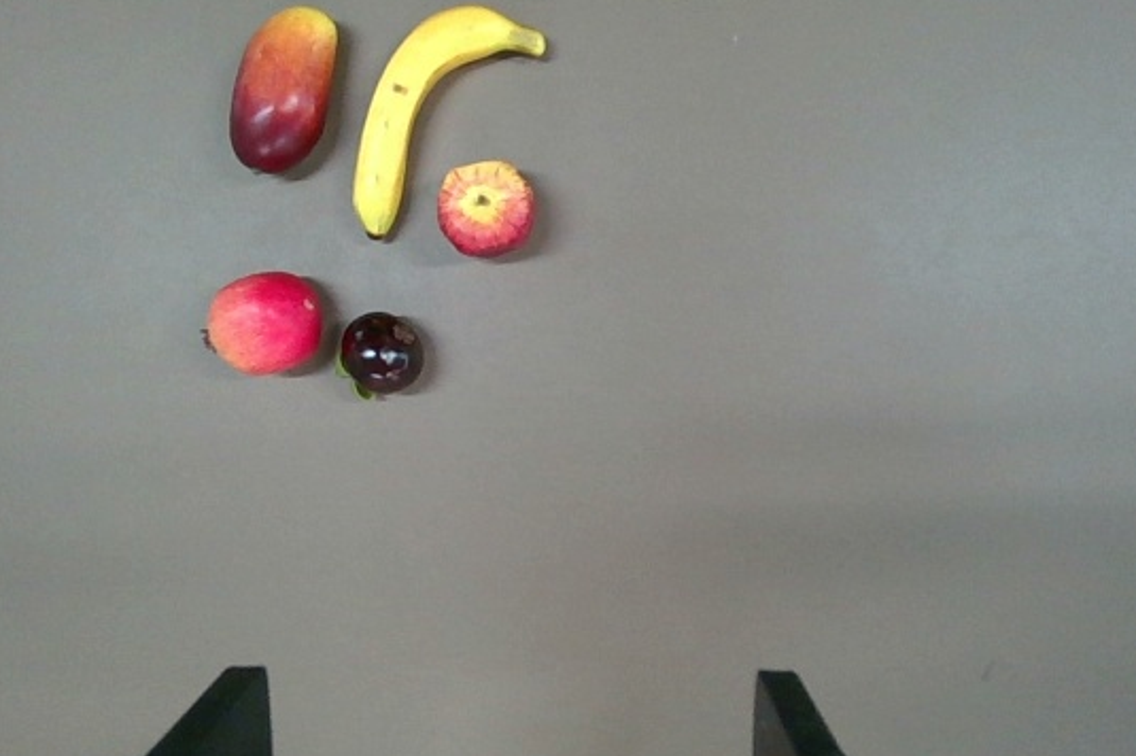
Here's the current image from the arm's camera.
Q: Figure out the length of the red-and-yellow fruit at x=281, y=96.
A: 115 mm.
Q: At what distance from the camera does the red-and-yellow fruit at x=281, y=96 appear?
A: 572 mm.
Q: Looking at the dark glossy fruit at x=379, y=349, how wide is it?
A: 59 mm.
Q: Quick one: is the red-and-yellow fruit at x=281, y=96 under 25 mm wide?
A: No.
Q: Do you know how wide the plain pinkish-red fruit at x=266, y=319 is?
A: 79 mm.
